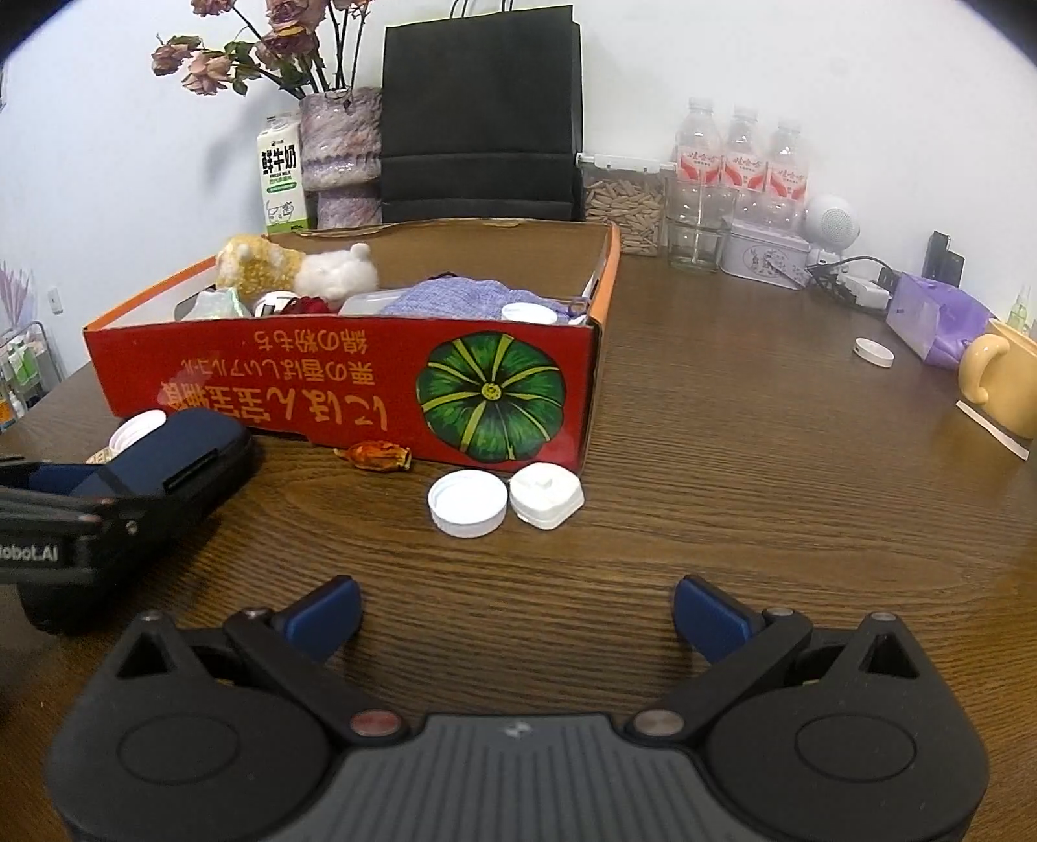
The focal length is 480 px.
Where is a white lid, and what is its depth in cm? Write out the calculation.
Position in the image: (466, 501)
Edges: (428, 503), (507, 503)
Size in pixels = 507 - 428 = 79 px
True size ~ 3.1 cm
Depth = focal length * true size / size in pixels = 480 * 3.1 / 79 = 18.8 cm
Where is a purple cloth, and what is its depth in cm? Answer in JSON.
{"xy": [452, 296], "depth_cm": 26.0}
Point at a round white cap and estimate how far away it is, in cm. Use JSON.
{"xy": [866, 349], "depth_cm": 33.6}
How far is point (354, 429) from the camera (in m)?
0.214
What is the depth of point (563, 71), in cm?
41.5
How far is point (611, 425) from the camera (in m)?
0.244
